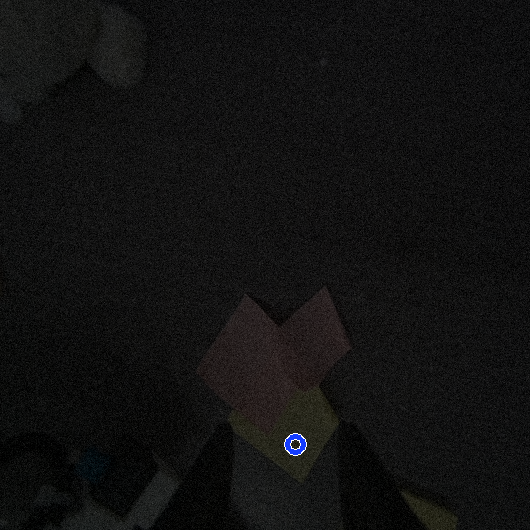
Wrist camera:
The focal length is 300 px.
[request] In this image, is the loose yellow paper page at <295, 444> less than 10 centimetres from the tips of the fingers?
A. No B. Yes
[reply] A. No
